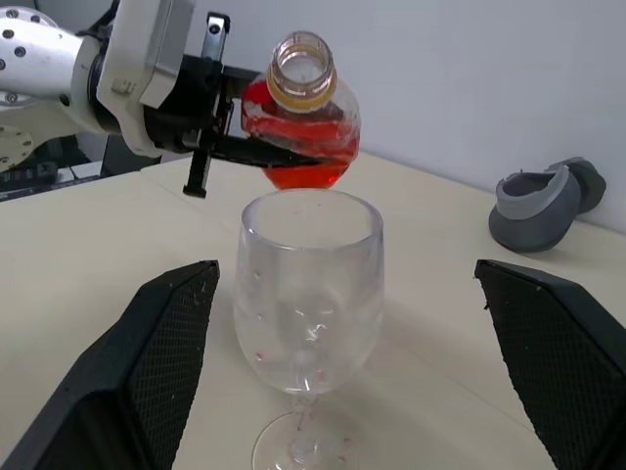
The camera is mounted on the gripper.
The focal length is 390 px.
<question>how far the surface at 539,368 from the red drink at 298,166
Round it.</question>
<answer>0.17 m</answer>
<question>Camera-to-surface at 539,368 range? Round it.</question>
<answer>0.08 m</answer>
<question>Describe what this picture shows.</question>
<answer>A robot arm holds a tilted bottle of red liquid above a clear stemmed glass on a pale table, with a grey object in the background and two black gripper jaws in the foreground.</answer>
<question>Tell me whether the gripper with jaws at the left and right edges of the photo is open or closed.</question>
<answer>That gripper is open, with its two black jaws spread wide apart.</answer>
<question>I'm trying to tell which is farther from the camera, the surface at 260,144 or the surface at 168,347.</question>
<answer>The surface at 260,144</answer>
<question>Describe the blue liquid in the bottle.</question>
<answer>The liquid in the bottle is red, not blue.</answer>
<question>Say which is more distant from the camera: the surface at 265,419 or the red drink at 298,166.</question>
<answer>The surface at 265,419</answer>
